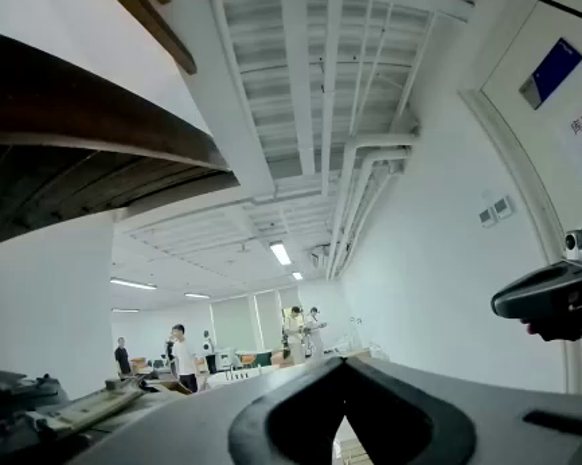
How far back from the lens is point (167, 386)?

roughly 1.39 m

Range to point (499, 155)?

roughly 0.59 m

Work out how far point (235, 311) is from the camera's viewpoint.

roughly 5.50 m

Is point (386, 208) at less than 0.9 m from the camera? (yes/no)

no

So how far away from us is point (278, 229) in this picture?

roughly 3.36 m

